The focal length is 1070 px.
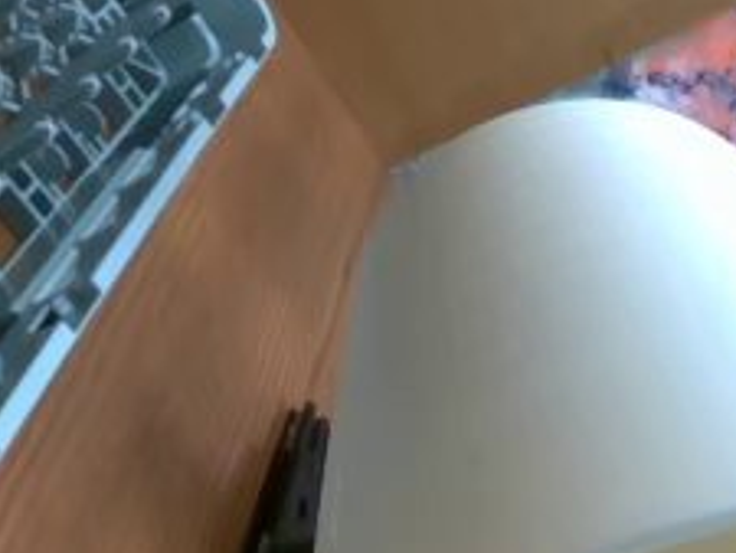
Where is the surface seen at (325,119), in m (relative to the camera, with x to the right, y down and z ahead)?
(-0.038, -0.138, 0.929)

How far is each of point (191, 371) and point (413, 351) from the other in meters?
0.526

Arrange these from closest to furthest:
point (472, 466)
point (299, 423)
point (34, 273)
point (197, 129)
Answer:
point (472, 466)
point (34, 273)
point (197, 129)
point (299, 423)

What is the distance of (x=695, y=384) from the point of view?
3.07 inches

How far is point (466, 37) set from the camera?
36.78 inches

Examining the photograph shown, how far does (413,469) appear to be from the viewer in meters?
0.087

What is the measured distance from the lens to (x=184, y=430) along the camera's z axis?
1.940 ft

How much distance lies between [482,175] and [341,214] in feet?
2.484

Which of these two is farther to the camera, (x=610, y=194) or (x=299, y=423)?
(x=299, y=423)

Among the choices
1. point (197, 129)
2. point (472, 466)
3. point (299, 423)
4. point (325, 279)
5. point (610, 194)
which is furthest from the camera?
point (325, 279)

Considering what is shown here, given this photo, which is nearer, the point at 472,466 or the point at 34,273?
the point at 472,466

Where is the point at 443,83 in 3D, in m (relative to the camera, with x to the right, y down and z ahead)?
(0.066, -0.174, 0.958)

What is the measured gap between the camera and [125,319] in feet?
1.921

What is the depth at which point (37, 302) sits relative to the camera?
17.00 inches

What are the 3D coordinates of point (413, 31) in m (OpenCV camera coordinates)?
(0.039, -0.217, 0.936)

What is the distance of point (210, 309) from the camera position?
0.661 m

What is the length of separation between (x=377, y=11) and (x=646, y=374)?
883 millimetres

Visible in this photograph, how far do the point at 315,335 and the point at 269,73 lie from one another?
24.0 centimetres

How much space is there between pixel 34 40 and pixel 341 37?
429 mm

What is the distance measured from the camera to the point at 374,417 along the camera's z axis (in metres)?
0.102

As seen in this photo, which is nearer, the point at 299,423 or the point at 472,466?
the point at 472,466

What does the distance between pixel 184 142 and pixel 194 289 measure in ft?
0.482

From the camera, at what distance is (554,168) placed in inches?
4.87
